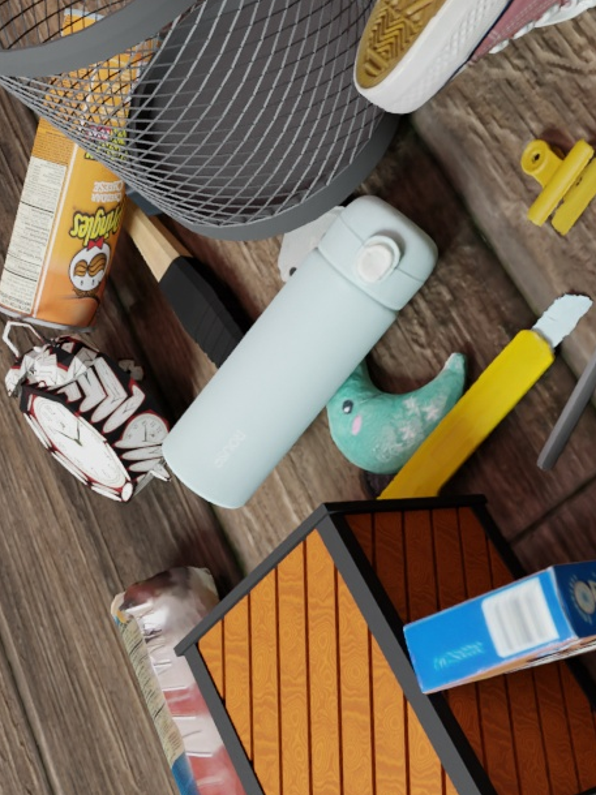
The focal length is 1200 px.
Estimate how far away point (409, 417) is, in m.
0.714
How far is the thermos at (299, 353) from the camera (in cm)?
72.5
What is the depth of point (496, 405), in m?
0.670
